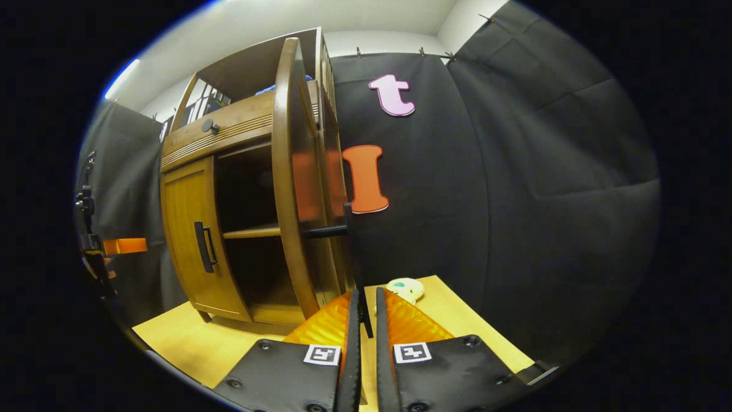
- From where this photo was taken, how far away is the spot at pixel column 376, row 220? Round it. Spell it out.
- thirty-five inches
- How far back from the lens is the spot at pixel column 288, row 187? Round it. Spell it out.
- five inches
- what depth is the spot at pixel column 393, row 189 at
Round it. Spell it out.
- thirty-five inches
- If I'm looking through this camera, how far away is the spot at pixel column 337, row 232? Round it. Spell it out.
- six inches
